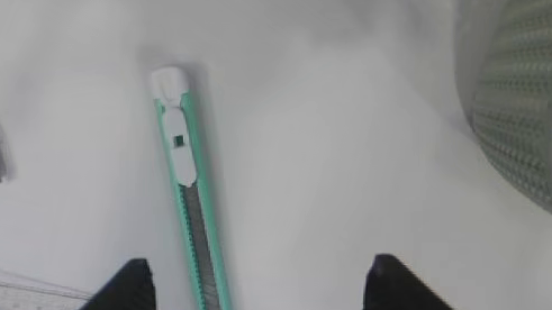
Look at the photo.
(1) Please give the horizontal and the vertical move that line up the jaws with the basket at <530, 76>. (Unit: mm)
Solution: 89 millimeters right, then 23 millimeters up
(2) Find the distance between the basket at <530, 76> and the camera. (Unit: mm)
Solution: about 177 millimeters
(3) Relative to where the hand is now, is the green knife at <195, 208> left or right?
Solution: left
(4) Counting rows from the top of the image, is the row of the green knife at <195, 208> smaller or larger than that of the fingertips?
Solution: smaller
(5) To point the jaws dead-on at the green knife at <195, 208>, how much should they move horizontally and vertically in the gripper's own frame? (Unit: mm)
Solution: 25 millimeters left, then 46 millimeters down
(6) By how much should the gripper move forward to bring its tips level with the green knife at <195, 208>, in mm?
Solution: about 111 millimeters
